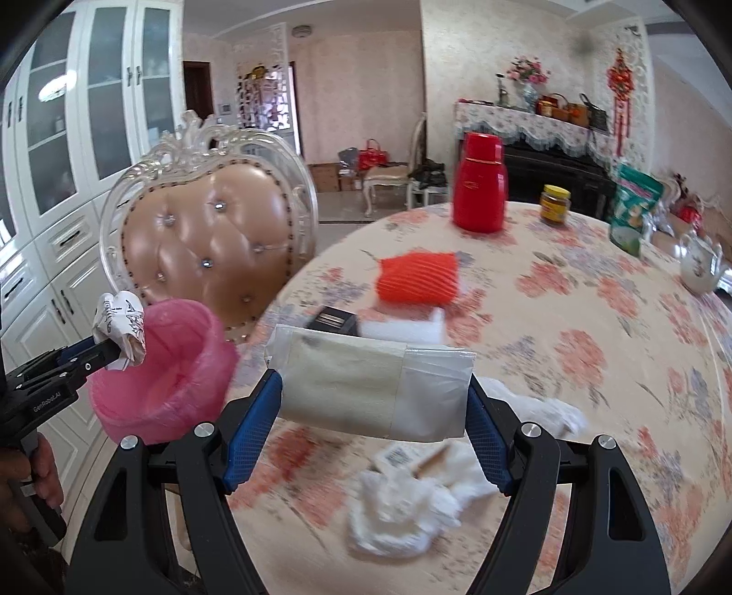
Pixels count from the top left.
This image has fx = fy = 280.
* **camera range gap the point at (581, 302) over the point at (253, 428):** 31 cm
* **depth to the bin at (169, 366):** 43 cm
* **dist the bin at (169, 366) to the point at (500, 415):** 55 cm
* **the point at (385, 105) depth estimate:** 315 cm
* **the point at (500, 415) distance from viewpoint:** 8 cm
* **point-to-point distance the point at (581, 302)–the point at (493, 239):** 26 cm
* **lens-to-point at (460, 361) distance:** 11 cm
* **the point at (320, 108) range from camera:** 331 cm
